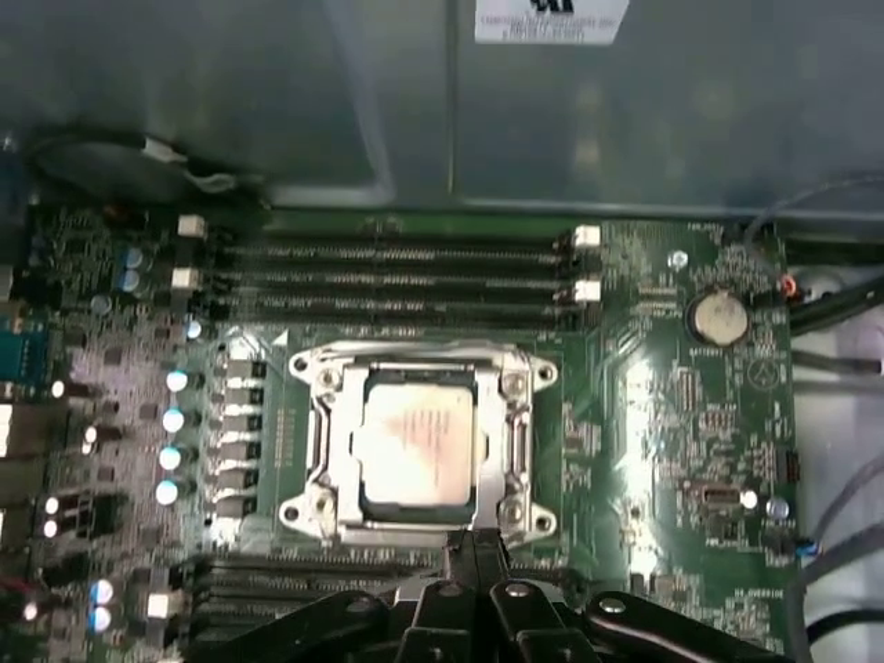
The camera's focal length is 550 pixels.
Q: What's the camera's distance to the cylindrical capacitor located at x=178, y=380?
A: 20.3 cm
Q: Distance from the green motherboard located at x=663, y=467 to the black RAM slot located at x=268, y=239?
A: 17.6 cm
